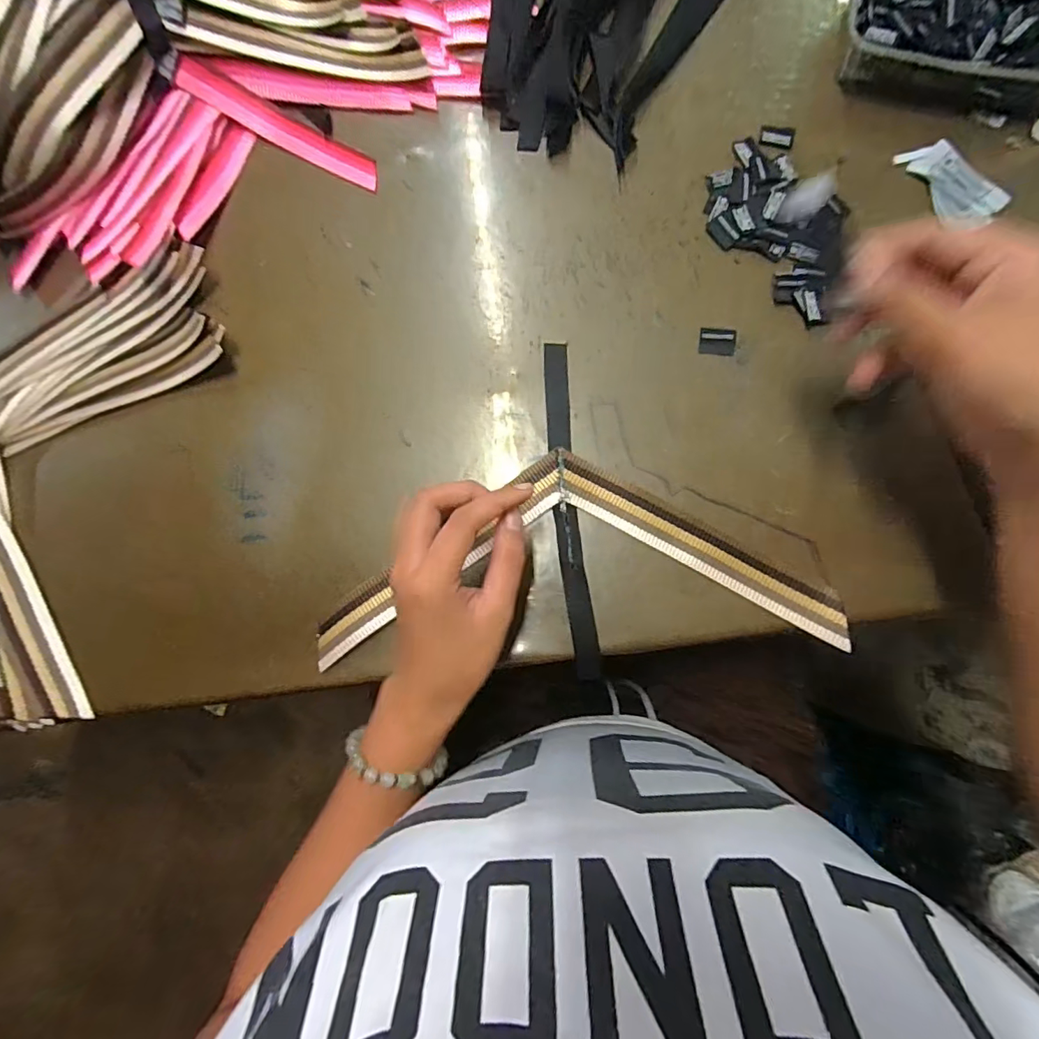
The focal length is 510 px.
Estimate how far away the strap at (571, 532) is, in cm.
34.5
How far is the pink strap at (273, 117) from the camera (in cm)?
39.2
